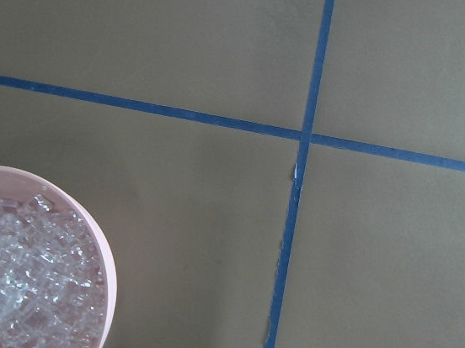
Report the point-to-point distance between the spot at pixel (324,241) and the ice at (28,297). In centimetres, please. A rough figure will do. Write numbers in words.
twenty-seven centimetres
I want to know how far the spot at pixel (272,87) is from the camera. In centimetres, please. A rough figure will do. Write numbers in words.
forty-one centimetres
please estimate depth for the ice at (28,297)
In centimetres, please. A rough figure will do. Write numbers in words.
thirty-four centimetres
